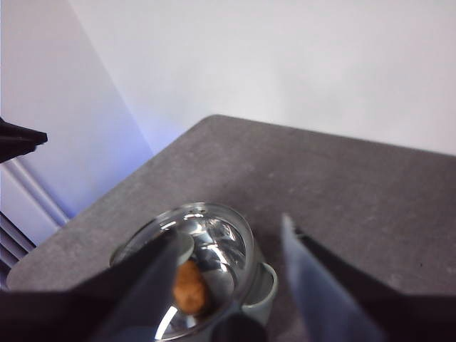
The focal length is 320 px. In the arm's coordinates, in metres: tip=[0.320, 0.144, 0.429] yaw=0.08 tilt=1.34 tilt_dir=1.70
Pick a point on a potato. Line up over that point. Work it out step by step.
Potato: at (189, 288)
Going straight down, the gripper lands: below the image
Gap right in the image ≈ -0.133 m
Gap up in the image ≈ 0.200 m
Image right, in the arm's axes = (cos(yaw), sin(yaw)) = (cos(0.08), sin(0.08)) = (0.997, 0.080)
Image up, in the arm's axes = (-sin(yaw), cos(yaw)) = (-0.080, 0.997)
Move = gap right × image right + gap up × image up = -0.133 × (0.997, 0.080) + 0.200 × (-0.080, 0.997) = (-0.149, 0.189) m
New position = tip + move = (0.320, 0.144) + (-0.149, 0.189) = (0.171, 0.333) m
Distance to move = √((-0.149)² + 0.189²) = 0.241 m
Lined up before the move (within 0.02 m)? 0.241 ≥ 0.02, so no
